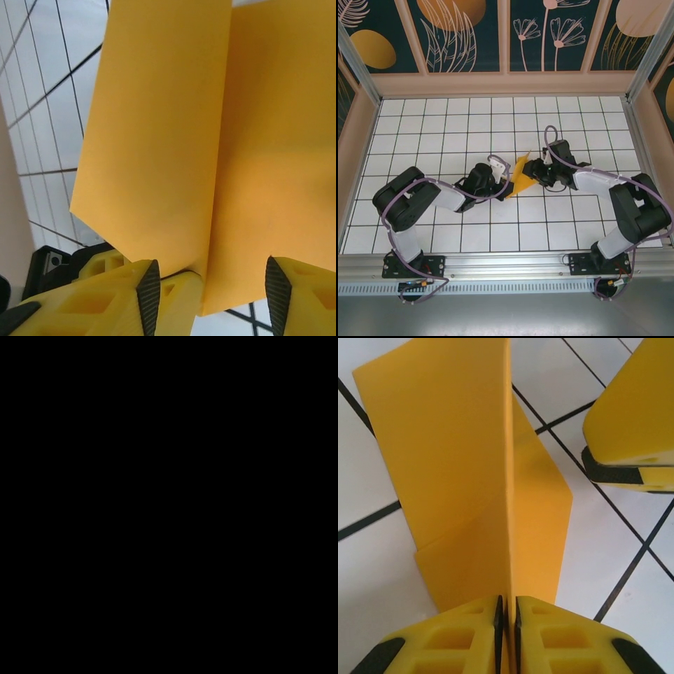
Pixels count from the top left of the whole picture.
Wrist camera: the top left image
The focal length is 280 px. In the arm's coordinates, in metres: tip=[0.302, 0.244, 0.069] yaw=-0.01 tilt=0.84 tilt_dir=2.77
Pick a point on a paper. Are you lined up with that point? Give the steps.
Paper: pixel (263, 140)
Where the gripper would land if lowered vertically: (296, 226)
Offset right in the picture ≈ -0.018 m
Offset up in the picture ≈ 0.040 m
Picture right, in the arm's axes = (cos(yaw), sin(yaw)) = (cos(-0.01), sin(-0.01)) = (1.000, -0.010)
Picture up, in the arm's axes = (-sin(yaw), cos(yaw)) = (0.010, 1.000)
Move = offset right * picture right + offset up * picture up = -0.018 * (1.000, -0.010) + 0.040 * (0.010, 1.000) = (-0.018, 0.040) m
New position = tip + move = (0.302, 0.244) + (-0.018, 0.040) = (0.284, 0.284) m
Distance to move = sqrt((-0.018)^2 + 0.040^2) = 0.044 m
Lined up (within 0.02 m)? 0.044 >= 0.02, so no
